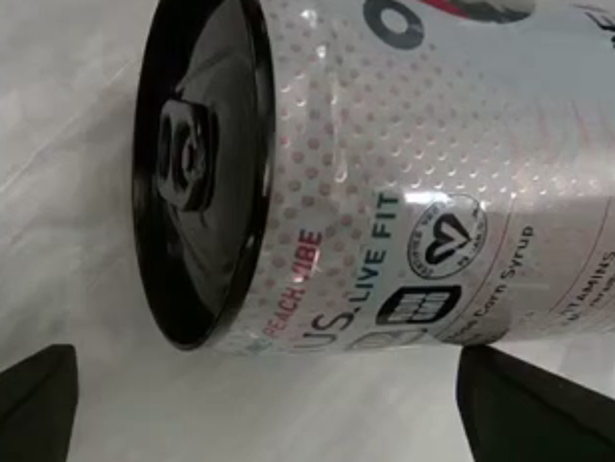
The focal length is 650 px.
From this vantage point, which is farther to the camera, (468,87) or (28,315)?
(28,315)

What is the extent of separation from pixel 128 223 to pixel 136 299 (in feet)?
0.05

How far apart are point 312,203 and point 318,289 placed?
0.037 feet

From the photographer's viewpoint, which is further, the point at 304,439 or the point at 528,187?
the point at 304,439

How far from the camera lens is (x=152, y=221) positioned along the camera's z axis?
11.0 centimetres

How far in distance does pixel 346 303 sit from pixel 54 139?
0.07 m

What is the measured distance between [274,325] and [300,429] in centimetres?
6.0

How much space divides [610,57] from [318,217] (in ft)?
0.16

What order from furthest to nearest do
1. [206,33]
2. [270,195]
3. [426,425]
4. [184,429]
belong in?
[426,425]
[184,429]
[206,33]
[270,195]

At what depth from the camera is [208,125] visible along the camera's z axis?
0.09m

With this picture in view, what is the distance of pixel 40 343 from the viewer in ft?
0.35

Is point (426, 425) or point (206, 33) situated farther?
point (426, 425)

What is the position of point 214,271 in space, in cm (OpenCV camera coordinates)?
(-1.4, 0.6, 9.3)

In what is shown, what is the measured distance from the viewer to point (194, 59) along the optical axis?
0.09m

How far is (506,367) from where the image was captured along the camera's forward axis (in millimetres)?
99

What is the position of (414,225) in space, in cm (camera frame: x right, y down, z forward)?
(1.2, -0.1, 7.7)

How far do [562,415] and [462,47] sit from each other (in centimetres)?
4.6

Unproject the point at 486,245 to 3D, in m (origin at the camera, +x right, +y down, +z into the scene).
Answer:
(0.021, 0.002, 0.082)

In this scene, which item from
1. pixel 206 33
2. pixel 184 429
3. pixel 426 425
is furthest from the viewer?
pixel 426 425

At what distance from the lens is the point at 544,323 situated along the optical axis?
0.323ft

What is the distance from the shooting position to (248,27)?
0.243 ft

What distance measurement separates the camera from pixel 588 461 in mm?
80

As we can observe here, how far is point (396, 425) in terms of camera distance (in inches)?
5.63
